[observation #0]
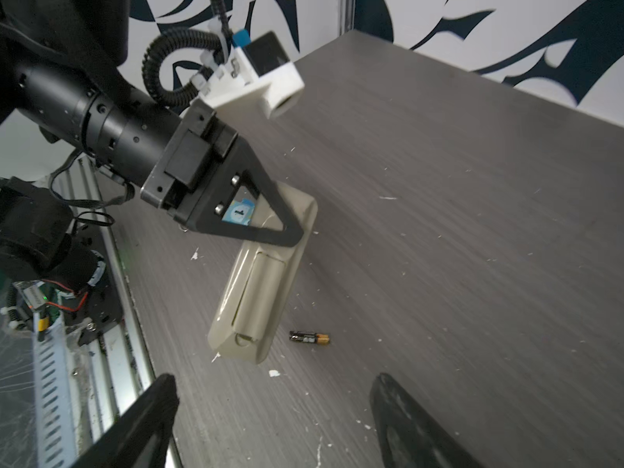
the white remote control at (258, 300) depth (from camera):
191 mm
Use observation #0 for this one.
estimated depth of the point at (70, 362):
285 mm
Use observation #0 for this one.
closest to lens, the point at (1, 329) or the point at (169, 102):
the point at (169, 102)
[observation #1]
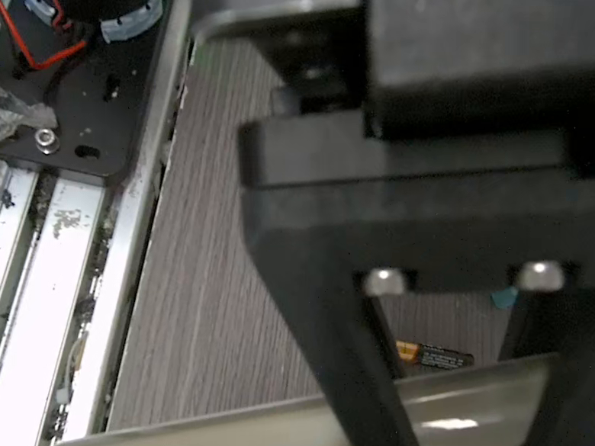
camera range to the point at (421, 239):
68 mm
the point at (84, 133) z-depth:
258 mm
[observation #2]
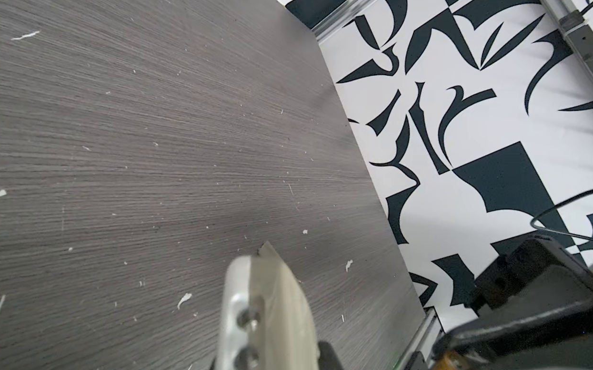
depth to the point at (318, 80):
732 mm
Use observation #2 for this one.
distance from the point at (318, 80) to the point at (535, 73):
431 mm
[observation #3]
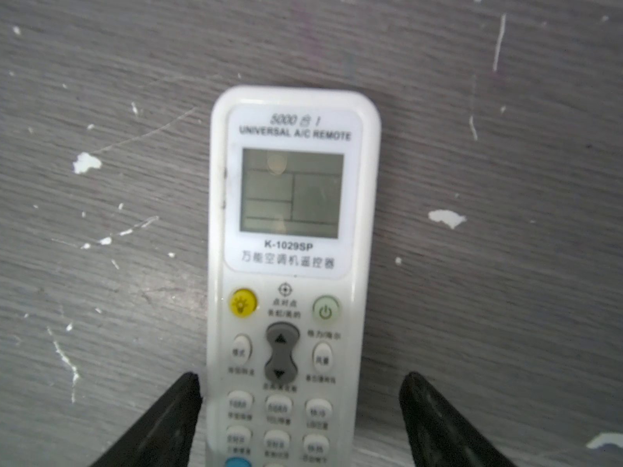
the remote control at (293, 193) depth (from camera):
76 mm
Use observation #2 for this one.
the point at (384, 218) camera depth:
737 mm
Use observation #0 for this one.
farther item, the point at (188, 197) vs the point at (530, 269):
the point at (530, 269)
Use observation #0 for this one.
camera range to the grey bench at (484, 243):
356 mm
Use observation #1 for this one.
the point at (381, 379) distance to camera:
78 mm
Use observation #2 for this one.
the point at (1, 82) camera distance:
189 mm
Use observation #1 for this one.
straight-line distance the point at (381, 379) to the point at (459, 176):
32 mm
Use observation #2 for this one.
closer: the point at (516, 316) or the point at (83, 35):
the point at (516, 316)
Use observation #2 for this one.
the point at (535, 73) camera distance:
681 mm
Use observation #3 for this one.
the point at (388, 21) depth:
91 mm
